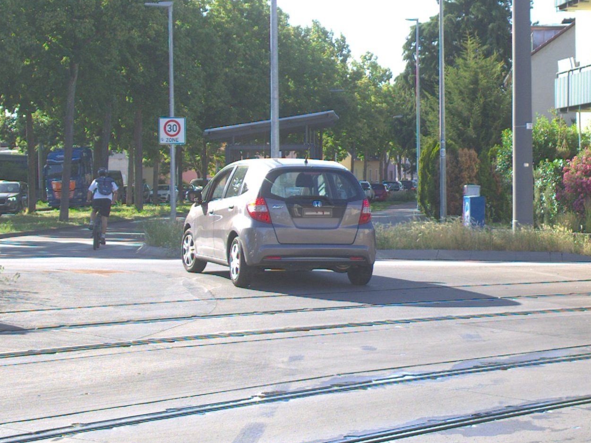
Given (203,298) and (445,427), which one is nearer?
(445,427)

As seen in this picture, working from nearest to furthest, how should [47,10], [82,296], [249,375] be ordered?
[249,375]
[82,296]
[47,10]

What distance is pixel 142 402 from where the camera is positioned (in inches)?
412

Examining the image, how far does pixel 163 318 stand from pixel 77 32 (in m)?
38.9

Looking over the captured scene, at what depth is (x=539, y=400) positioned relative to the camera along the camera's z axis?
10.5 m

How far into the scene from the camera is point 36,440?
9.03 meters

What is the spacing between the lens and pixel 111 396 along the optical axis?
10.6m

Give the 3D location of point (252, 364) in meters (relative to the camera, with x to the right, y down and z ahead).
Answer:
(-0.32, 1.09, 12.42)

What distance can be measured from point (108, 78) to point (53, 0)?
7418 millimetres

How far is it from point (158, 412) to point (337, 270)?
9312mm

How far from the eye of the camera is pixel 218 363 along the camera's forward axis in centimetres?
1243

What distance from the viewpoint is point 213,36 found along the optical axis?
6677cm

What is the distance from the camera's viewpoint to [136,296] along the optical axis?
696 inches

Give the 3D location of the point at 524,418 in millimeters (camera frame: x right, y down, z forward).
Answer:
(1396, 1195, 9869)

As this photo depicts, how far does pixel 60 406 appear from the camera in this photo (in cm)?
1019

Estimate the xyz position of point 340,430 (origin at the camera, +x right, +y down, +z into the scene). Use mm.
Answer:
(260, 1201, 9364)

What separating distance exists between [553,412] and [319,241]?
8524 mm

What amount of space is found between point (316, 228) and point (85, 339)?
198 inches

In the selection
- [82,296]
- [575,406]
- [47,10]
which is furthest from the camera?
[47,10]

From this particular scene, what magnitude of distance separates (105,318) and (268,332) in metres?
1.93

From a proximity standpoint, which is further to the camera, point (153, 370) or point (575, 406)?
point (153, 370)

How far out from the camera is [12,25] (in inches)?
1972

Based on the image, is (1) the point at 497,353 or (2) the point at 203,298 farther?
(2) the point at 203,298
